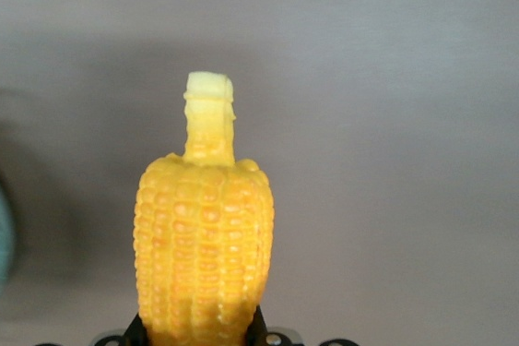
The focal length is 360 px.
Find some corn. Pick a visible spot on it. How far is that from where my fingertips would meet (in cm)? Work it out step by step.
Where the fingertips would meet: pixel (202, 308), depth ≈ 16.4 cm
Corn: pixel (204, 204), depth ≈ 10.7 cm
Forward = object depth − fingertip depth = 10.7 − 16.4 = -5.7 cm
Right of the fingertips ≈ 0.4 cm
Down from the fingertips ≈ -5.2 cm
Distance = √(forward² + right² + down²) = √((-5.7)² + 0.4² + (-5.2)²) = 7.7 cm
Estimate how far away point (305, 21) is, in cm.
29.8
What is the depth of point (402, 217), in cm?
35.0
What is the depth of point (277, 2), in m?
0.295
